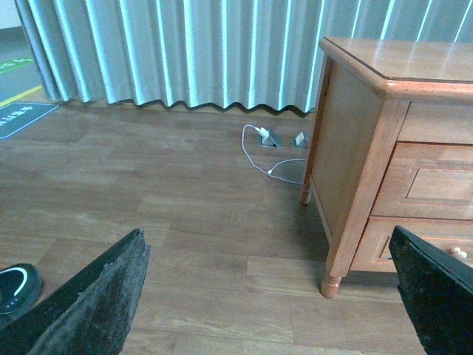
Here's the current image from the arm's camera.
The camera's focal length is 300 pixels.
fingertip plane to the top drawer at (432, 122): 13.2 in
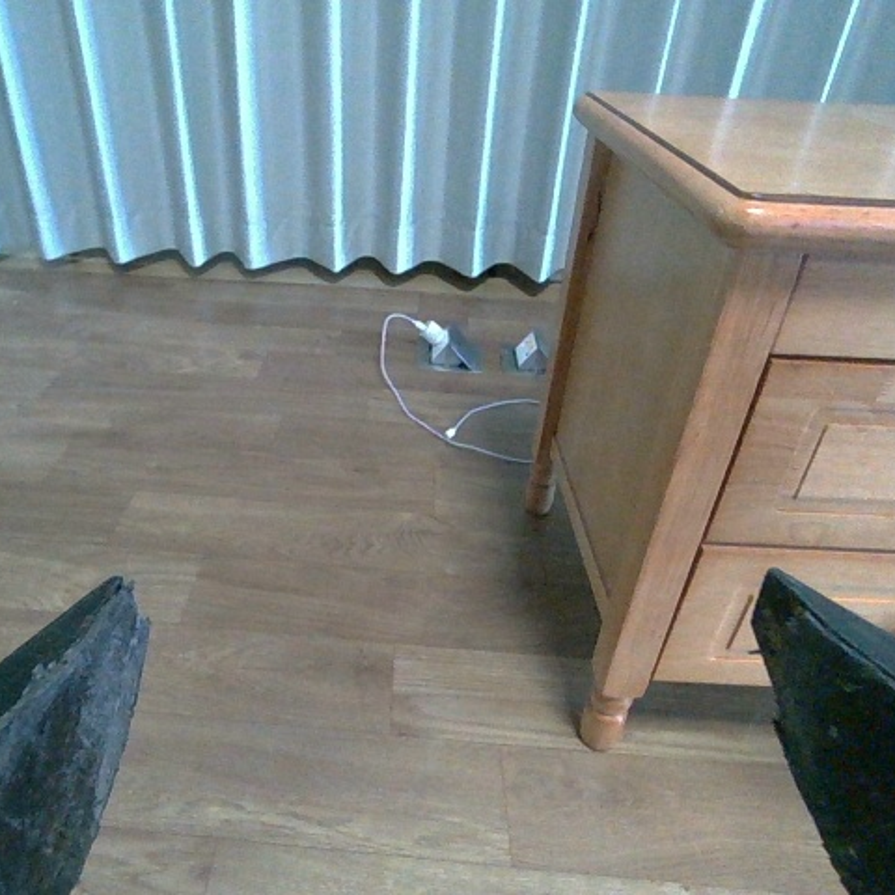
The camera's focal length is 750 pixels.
fingertip plane to the top drawer at (854, 308): 13.2 in
